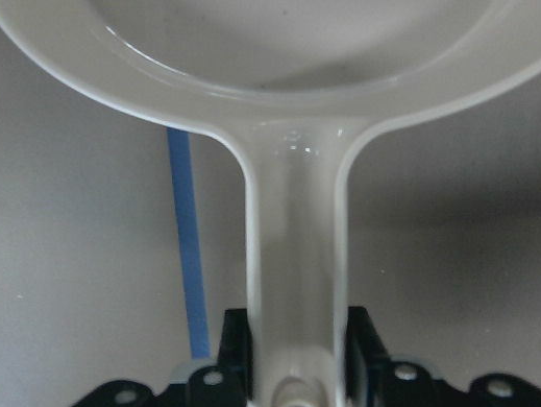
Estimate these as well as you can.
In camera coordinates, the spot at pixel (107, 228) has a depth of 240 mm.
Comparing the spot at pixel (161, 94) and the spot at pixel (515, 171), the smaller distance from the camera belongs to the spot at pixel (161, 94).
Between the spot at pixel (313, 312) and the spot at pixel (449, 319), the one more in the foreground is the spot at pixel (313, 312).
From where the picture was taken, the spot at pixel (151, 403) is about 105 mm away.
